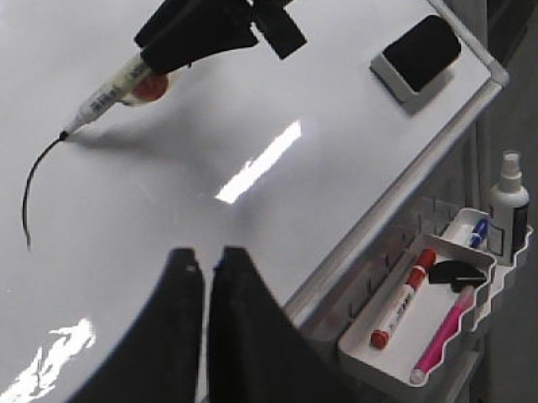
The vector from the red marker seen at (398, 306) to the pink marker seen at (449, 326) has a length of 5.1 cm.
